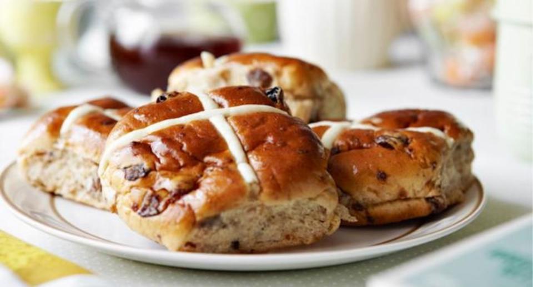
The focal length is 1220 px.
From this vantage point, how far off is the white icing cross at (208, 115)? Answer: 17.6 in
